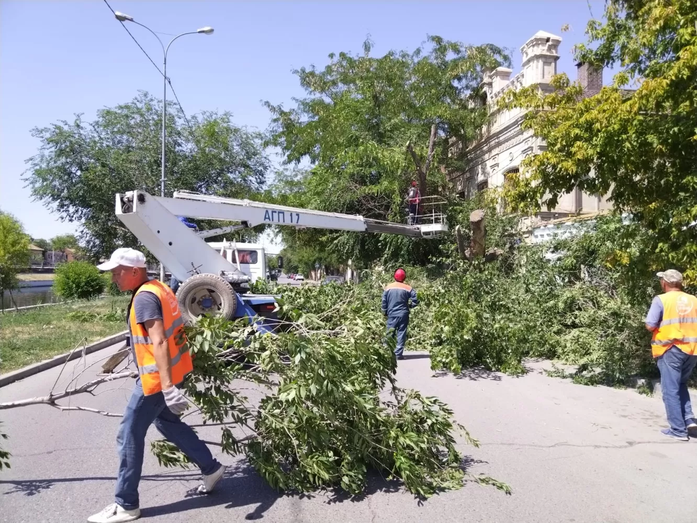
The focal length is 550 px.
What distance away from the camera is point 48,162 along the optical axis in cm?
2550

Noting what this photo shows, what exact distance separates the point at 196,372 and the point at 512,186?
5.96 metres

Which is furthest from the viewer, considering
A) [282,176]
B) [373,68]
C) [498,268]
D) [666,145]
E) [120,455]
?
[282,176]

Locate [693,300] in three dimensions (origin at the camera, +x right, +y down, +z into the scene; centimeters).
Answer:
(353, 40, 560)

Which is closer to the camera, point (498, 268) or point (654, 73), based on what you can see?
point (654, 73)

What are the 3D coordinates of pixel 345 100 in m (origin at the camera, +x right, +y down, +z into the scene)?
(-0.12, -6.79, 23.03)

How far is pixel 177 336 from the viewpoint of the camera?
12.3 ft

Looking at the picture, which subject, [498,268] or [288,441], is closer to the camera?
[288,441]

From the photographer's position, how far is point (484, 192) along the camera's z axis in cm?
1752

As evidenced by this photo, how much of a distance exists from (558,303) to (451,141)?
14.1 m

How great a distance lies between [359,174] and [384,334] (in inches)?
682

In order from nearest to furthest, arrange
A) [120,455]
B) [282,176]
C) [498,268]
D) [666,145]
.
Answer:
[120,455] < [666,145] < [498,268] < [282,176]

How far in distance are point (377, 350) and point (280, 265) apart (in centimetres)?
1374

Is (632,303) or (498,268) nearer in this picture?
(632,303)

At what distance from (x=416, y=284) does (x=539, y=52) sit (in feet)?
27.5

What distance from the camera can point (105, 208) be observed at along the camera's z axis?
25594mm

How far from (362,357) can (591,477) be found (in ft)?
6.94

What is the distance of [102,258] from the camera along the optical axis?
28672mm

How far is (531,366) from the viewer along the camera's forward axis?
9.42 m

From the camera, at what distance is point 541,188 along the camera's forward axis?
7.75 meters

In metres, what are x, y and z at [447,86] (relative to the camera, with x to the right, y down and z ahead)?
(4.03, -7.13, 22.22)

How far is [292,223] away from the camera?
10648 millimetres

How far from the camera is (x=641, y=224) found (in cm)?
757
